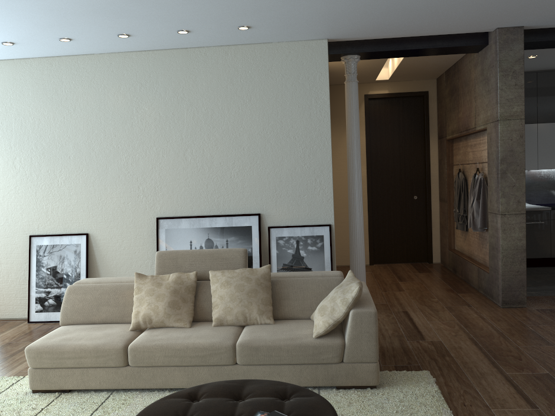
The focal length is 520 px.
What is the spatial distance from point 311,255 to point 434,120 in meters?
3.97

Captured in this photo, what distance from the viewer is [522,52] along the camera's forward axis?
18.1 ft

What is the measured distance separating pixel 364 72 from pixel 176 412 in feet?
19.9

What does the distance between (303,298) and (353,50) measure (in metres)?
3.12

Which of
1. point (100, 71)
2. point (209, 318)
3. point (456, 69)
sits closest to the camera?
point (209, 318)

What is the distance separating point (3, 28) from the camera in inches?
190

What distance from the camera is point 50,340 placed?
3921mm

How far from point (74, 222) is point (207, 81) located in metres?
2.21

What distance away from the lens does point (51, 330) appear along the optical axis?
563 cm

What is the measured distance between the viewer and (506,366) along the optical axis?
13.2 ft

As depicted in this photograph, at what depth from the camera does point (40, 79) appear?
596 centimetres

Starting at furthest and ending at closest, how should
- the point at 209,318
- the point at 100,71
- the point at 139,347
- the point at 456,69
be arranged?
the point at 456,69 → the point at 100,71 → the point at 209,318 → the point at 139,347

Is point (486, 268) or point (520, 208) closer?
point (520, 208)

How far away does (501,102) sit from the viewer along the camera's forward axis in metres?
5.55

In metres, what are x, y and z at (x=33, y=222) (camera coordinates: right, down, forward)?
(-2.82, 0.16, 6.07)

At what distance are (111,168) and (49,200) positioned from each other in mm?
835

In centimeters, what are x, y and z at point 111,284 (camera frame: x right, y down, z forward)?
(-141, 65, 445)

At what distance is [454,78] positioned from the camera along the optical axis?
7.32m

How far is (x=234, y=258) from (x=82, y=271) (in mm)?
2455

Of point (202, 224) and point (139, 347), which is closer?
point (139, 347)

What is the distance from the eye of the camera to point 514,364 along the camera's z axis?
402 centimetres

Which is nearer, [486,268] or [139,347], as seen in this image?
[139,347]

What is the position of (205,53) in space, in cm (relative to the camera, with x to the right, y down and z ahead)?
(-79, -169, 579)
